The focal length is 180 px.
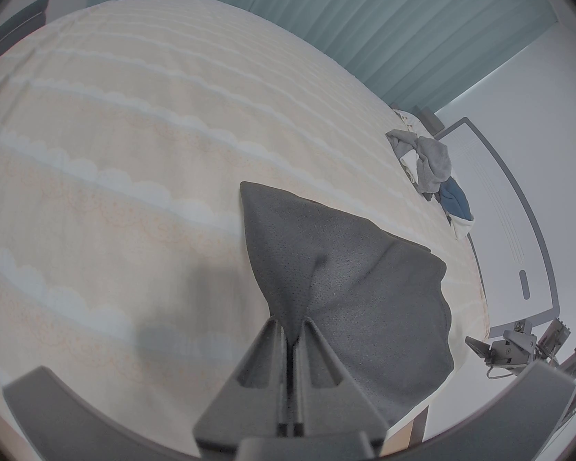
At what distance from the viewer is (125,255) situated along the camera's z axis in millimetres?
77

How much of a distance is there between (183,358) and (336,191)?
199 millimetres

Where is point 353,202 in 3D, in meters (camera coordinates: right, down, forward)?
(0.078, -0.033, 0.206)

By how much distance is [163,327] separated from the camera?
75 mm

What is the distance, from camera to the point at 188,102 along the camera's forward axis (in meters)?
0.134

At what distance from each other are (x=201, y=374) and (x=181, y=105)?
20.8cm

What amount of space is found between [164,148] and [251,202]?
0.079 metres

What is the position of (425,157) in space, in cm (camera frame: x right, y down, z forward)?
(37.4, -19.6, 38.8)

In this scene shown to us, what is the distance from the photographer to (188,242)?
0.099 meters

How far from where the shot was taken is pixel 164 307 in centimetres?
7.9

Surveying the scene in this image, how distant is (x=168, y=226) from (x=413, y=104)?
2.006 meters

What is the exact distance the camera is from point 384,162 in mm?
339

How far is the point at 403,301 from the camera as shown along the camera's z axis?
20.1 centimetres

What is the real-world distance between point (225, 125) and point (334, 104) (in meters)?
0.294

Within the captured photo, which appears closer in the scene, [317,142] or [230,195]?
[230,195]

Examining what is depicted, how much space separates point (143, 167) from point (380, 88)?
68.29 inches

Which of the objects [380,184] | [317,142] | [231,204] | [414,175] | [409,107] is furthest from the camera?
[409,107]

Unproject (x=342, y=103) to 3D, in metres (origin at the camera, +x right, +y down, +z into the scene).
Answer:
(0.130, -0.304, 0.362)

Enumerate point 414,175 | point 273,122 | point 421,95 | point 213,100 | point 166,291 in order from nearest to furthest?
point 166,291, point 213,100, point 273,122, point 414,175, point 421,95

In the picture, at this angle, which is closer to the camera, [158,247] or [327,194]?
[158,247]

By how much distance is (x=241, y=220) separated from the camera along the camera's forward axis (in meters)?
0.123

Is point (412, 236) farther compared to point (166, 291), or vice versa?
point (412, 236)

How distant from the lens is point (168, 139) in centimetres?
11.3
